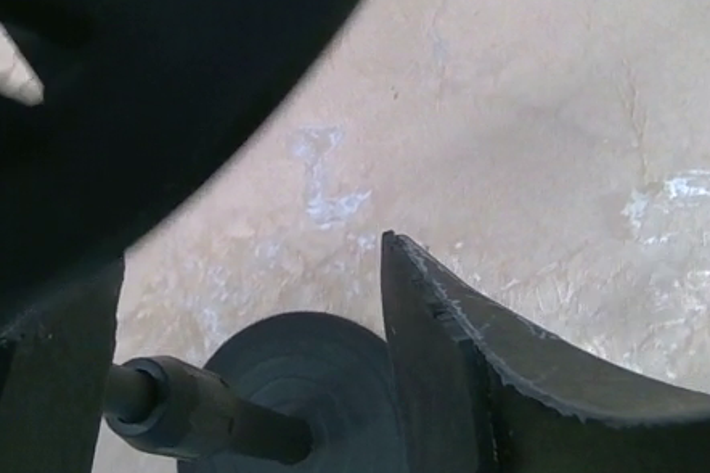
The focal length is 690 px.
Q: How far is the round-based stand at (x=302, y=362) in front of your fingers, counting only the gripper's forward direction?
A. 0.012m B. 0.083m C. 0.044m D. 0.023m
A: C.
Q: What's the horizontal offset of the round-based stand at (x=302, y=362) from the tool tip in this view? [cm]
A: 1.5cm right
